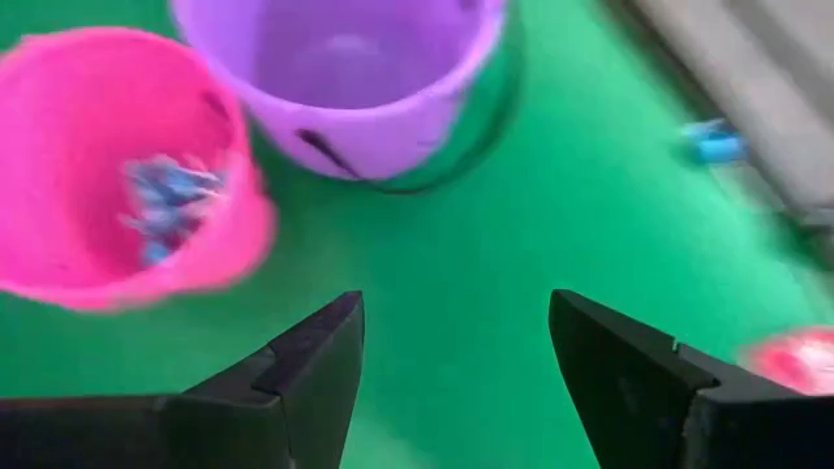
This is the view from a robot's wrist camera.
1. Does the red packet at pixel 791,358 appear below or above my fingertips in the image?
below
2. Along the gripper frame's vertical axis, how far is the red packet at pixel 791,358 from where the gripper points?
down 14.3 cm
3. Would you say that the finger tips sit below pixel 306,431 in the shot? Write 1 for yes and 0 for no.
0
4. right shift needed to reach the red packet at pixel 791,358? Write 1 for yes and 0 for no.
1
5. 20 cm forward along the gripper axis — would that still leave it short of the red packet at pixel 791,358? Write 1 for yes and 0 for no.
0
